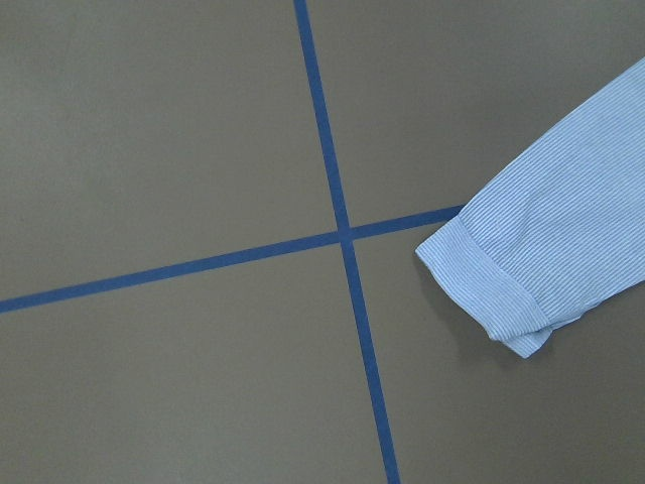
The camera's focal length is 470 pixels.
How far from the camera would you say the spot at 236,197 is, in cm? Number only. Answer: 38.3
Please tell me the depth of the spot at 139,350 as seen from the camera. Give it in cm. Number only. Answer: 38.5
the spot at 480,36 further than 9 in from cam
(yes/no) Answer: yes
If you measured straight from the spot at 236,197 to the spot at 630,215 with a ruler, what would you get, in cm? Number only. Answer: 30.8
